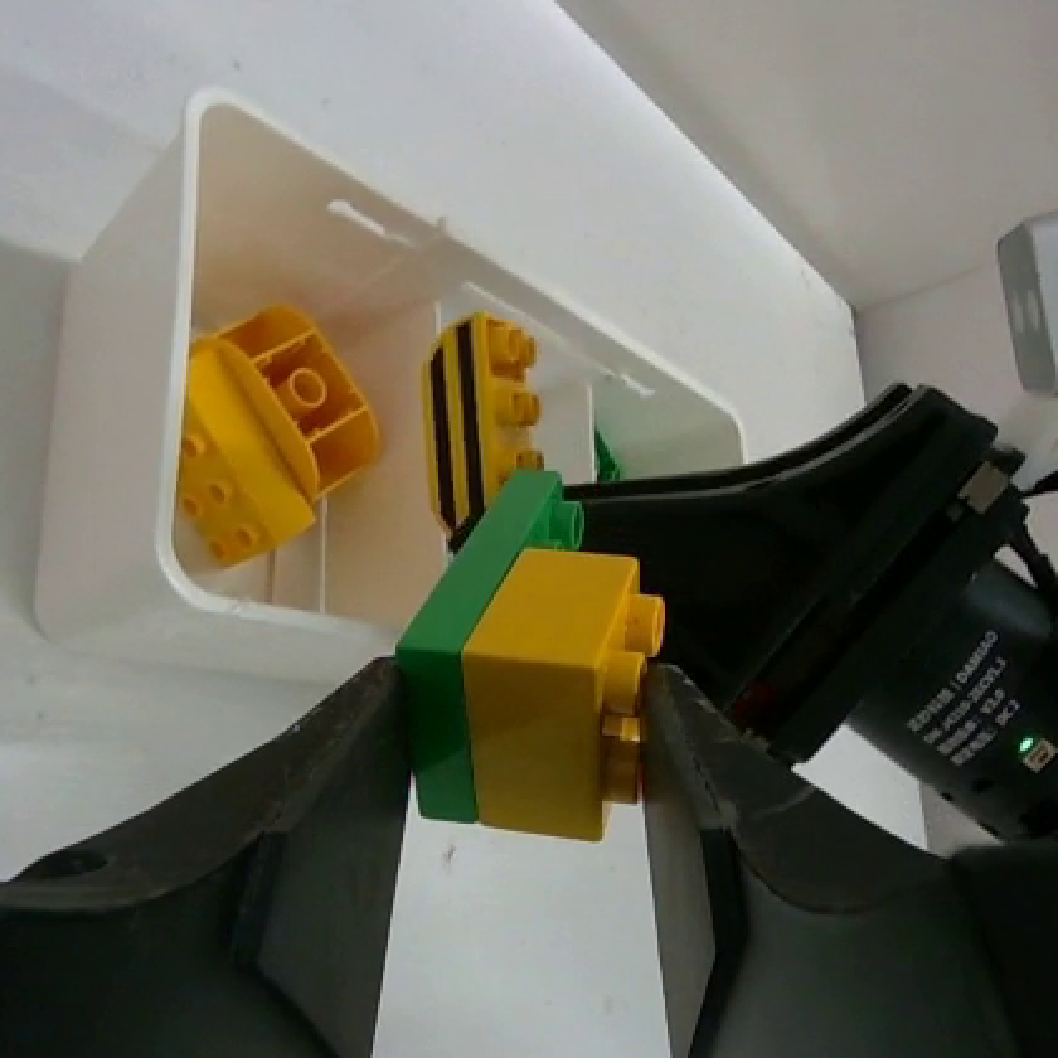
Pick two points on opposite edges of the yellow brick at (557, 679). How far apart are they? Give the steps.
Actual size: about 4.3 cm
Edges: (534, 832), (577, 553)
Apparent size = sqrt((577 - 534)^2 + (832 - 553)^2) = 282 px
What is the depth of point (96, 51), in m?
0.336
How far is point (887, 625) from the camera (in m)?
0.219
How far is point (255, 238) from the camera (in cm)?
30.9
